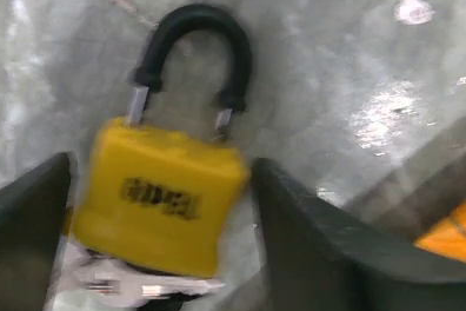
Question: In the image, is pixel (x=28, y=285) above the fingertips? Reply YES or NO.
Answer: NO

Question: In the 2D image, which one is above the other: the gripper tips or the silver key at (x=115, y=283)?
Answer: the gripper tips

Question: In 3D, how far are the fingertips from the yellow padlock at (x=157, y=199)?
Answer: roughly 0.02 m

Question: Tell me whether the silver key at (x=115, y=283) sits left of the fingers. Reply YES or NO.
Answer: YES

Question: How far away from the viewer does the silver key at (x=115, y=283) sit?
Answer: roughly 0.14 m

